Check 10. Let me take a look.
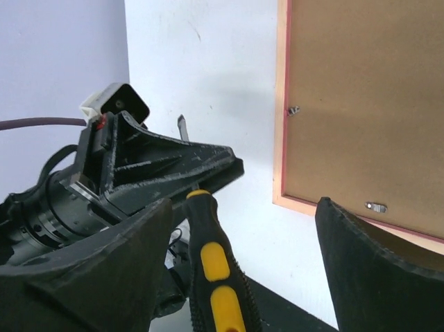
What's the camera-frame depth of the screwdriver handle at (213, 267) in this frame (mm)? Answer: 137 mm
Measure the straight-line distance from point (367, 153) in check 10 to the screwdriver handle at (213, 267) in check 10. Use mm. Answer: 233 mm
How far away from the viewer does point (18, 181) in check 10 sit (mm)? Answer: 654 mm
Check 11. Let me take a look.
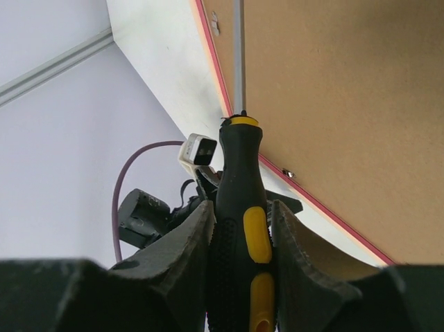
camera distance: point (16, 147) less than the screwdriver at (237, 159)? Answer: Nope
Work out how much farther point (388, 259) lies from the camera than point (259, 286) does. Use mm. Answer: 192 mm
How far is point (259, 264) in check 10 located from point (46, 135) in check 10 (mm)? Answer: 526 mm
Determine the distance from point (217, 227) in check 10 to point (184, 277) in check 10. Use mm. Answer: 459 mm
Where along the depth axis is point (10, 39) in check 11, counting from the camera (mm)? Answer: 653 mm
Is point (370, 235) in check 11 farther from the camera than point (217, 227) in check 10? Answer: Yep
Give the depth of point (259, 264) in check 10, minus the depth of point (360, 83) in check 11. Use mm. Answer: 280 mm
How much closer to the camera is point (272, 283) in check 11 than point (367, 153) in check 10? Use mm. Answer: 192 mm
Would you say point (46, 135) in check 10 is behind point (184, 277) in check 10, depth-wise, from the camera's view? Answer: Yep
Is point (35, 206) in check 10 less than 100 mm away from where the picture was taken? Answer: Nope
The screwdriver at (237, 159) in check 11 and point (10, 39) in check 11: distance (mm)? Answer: 726 mm
